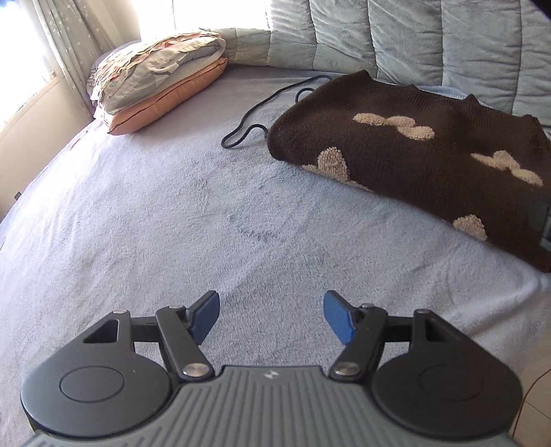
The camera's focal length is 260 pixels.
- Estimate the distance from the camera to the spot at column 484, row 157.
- Around 20.4 centimeters
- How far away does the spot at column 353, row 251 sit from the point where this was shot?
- Around 24.7 centimeters
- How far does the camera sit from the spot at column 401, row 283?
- Around 21.3 centimeters
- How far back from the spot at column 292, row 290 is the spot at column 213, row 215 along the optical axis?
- Around 9.2 centimeters
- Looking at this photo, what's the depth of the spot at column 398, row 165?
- Around 23.3 centimeters
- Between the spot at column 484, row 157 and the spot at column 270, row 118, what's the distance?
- Around 35.7 centimeters
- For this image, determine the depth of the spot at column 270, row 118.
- Around 43.6 centimeters
